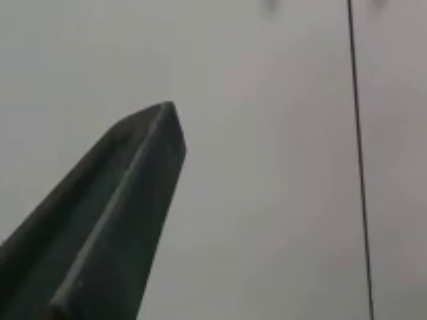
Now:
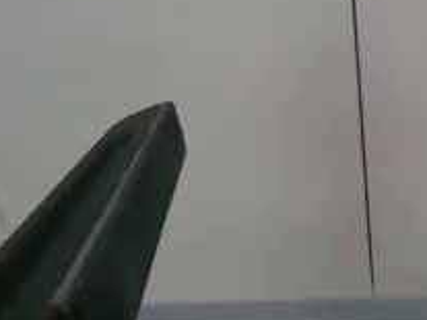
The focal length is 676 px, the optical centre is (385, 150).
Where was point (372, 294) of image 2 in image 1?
out of view
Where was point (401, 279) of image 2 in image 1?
[403, 318]
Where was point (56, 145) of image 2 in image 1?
[32, 182]
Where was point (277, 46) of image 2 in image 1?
[268, 79]
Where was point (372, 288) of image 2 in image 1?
out of view
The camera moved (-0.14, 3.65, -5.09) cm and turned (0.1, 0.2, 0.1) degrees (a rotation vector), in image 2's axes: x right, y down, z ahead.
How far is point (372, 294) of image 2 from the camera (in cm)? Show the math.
In image 1: out of view, so can't triangulate
Depth by eye: about 85.1 cm
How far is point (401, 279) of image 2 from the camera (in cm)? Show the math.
In image 1: (403, 318)
Lens distortion: small
With the camera's turn undone = (403, 318) rotated by (-0.1, -0.2, -0.1) degrees = (401, 319)
Shift in y = 319 - 279 = 40 px
Pixels from centre = 319 - 150 = 169 px
Depth = (focal length * move down - pixels from centre * move ahead) / shift = (676 * 3.65 - 169 * (-5.09)) / 40 = (2467.4 - (-860.21)) / 40 = 3327.61 / 40 = 83.2 cm
